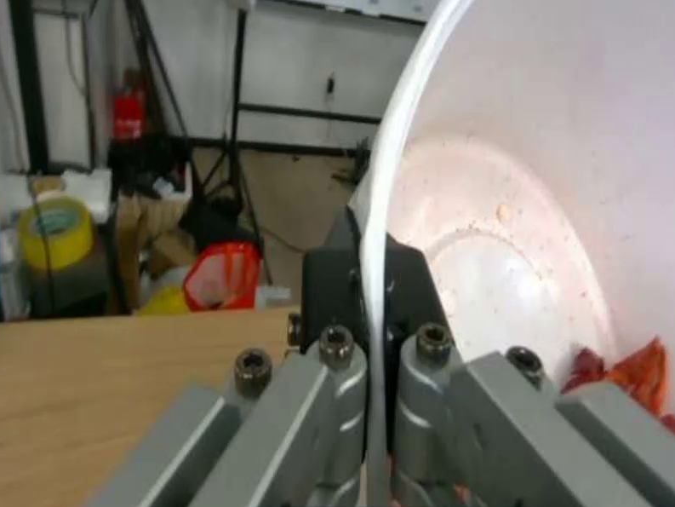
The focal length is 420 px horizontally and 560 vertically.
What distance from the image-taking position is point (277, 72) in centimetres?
279.5

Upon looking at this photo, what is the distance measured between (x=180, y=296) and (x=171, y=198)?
2.642 feet

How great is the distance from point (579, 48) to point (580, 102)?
0.023 meters

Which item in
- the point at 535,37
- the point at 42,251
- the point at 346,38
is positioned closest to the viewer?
the point at 535,37

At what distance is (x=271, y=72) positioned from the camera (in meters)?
2.782

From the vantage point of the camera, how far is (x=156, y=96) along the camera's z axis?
2.350 m

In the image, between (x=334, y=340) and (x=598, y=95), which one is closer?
(x=334, y=340)

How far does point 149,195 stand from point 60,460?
5.462 feet

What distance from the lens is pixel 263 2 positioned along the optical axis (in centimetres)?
256.5

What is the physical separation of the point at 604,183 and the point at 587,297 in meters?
0.046

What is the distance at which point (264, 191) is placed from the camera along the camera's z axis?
2.645 metres

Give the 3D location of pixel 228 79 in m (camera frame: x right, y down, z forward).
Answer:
(-0.740, -0.883, 2.752)

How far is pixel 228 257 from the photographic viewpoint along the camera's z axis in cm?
153.9

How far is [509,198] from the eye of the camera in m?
0.224

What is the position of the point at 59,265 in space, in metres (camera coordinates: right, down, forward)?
(-0.534, 0.017, 0.764)

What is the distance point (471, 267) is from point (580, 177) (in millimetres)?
73

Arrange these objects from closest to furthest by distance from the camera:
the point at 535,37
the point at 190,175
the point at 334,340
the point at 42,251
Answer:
the point at 334,340
the point at 535,37
the point at 42,251
the point at 190,175

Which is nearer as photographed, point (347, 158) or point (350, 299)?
point (350, 299)

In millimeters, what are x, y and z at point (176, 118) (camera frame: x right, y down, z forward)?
(-1070, -670, 2681)

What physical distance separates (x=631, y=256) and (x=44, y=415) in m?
0.547

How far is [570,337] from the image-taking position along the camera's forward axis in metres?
0.222

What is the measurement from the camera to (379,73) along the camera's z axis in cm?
304.0

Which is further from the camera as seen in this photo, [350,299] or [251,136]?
[251,136]
